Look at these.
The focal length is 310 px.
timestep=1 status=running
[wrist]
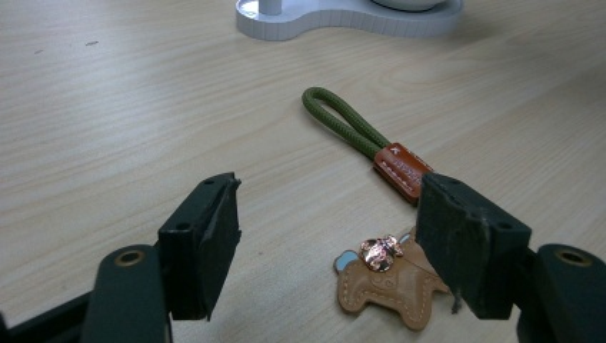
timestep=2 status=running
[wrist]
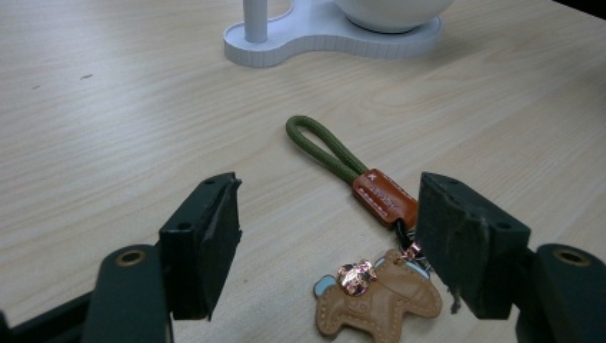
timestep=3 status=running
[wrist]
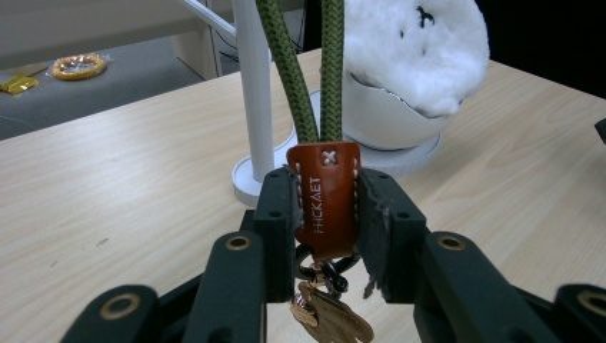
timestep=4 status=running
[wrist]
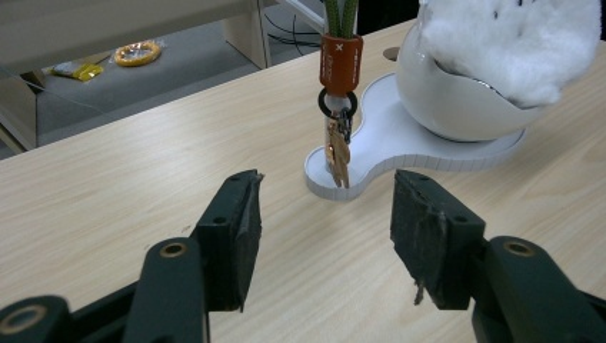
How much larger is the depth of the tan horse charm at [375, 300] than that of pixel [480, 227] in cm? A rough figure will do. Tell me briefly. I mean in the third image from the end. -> Around 7 cm, I think.
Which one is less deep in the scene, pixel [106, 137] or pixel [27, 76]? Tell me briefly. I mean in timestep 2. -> Closer: pixel [106, 137]
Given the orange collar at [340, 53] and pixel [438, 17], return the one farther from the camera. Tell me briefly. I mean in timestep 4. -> That would be pixel [438, 17].
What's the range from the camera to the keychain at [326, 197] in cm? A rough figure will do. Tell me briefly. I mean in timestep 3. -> The depth is 9 cm.
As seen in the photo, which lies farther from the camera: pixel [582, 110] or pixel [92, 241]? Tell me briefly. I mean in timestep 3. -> The farther one is pixel [582, 110].
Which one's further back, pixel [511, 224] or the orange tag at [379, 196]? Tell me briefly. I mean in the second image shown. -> The orange tag at [379, 196] is the farther one.
